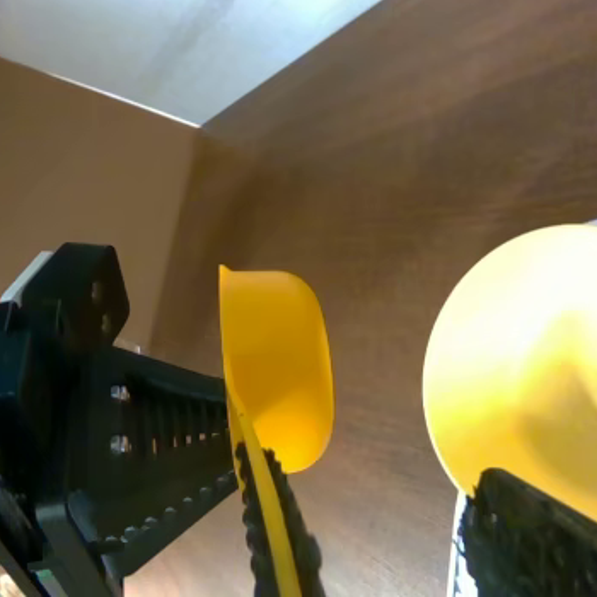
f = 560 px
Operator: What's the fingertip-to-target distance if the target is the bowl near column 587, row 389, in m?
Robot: 0.212 m
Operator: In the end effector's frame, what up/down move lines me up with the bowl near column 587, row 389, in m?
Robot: down by 0.067 m
